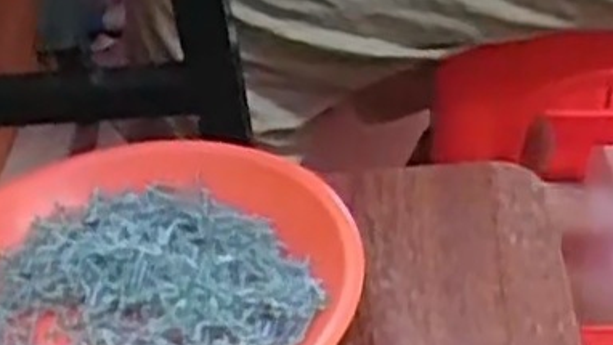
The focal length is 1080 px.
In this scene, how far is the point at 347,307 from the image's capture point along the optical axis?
42.2 cm

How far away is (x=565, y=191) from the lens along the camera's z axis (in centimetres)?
126.1

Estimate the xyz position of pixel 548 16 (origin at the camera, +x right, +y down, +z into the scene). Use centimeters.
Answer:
(16.4, -10.6, 72.9)

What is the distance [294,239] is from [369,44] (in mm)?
344

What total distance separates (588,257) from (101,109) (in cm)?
66.3

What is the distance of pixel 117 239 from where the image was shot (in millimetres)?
474

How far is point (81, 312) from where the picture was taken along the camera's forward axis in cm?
45.7

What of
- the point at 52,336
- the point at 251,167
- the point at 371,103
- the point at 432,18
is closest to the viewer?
the point at 52,336

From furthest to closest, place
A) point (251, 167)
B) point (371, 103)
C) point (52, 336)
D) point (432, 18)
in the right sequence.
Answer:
point (371, 103) > point (432, 18) > point (251, 167) > point (52, 336)

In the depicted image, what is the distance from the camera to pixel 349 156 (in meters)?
1.105

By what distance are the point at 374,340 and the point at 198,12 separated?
1.021ft

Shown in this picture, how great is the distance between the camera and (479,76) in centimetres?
81.6

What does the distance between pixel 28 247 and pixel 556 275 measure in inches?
9.16

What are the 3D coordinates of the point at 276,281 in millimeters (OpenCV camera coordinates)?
(-12, 45, 446)

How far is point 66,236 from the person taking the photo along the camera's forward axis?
489 mm

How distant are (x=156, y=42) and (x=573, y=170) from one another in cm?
57.7

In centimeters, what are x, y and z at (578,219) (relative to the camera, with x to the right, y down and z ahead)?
(33.2, 5.6, 129.2)

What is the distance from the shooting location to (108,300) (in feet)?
1.500

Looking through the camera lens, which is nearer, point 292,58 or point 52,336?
point 52,336

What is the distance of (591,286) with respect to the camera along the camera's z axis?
45.11 inches

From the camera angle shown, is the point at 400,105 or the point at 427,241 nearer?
the point at 427,241

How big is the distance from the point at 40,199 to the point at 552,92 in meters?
0.449

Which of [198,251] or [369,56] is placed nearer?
[198,251]
